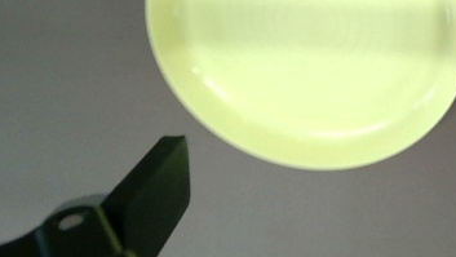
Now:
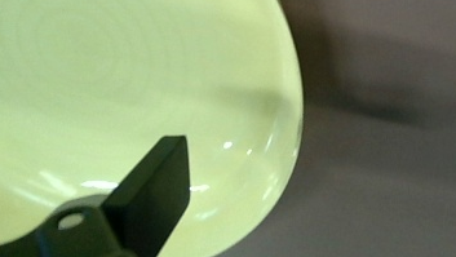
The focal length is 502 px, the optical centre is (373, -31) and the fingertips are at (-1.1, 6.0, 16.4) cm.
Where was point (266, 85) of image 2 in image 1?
[438, 35]
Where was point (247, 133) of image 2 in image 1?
[424, 70]
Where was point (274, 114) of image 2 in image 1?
[445, 53]
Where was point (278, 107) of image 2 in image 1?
[448, 49]
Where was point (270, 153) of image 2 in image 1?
[440, 82]
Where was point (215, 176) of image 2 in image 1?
[396, 103]
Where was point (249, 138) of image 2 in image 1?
[425, 74]
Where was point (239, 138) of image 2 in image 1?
[417, 75]
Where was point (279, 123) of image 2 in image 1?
[449, 59]
